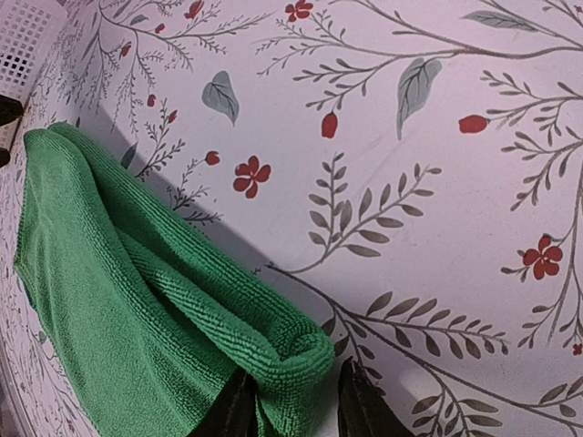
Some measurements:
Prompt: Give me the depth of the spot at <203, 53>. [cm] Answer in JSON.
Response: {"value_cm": 14.5}

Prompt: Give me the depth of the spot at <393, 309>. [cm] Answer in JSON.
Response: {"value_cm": 9.1}

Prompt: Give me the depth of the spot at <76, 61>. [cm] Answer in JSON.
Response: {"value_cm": 24.7}

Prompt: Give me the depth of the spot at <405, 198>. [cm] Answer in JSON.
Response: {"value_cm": 9.4}

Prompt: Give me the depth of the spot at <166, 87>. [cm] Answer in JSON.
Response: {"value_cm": 15.6}

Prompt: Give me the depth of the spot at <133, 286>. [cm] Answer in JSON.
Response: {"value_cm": 10.6}

